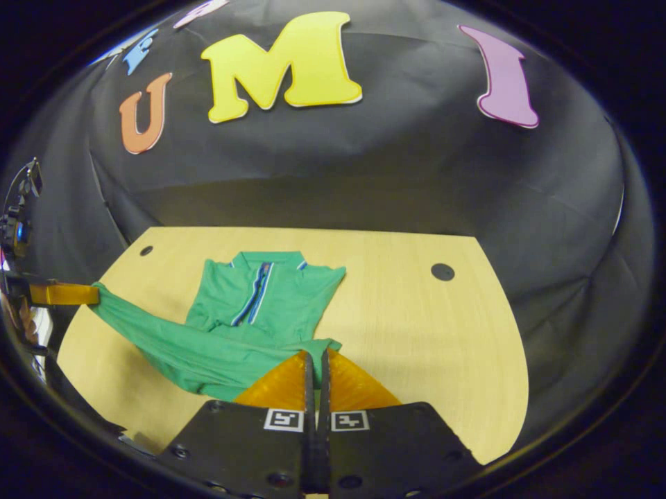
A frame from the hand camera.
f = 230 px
Question: What's the 3D distance point (300, 319) to point (278, 292) in cm? Roughly is fine.
Answer: They're about 8 centimetres apart.

Question: What is the depth value of point (300, 319) in cm? Roughly is fine.
Answer: It's 33 centimetres away.

Question: What's the depth of point (281, 331) in this frame in cm? Roughly is fine.
Answer: It's about 31 centimetres away.

Question: From where the camera sits, does point (424, 359) lie nearer than point (358, 286)? Answer yes or no.
Answer: yes

Question: Quick check: how far is point (229, 287) from point (358, 286) in cm? Roughly is fine.
Answer: Looks like 24 centimetres.

Question: Could you tell me how far apart point (281, 331) and point (424, 359) really are in cm? Roughly is fine.
Answer: Close to 22 centimetres.

Question: What's the camera depth reading for point (254, 151) in cm? Roughly is fine.
Answer: 41 centimetres from the camera.

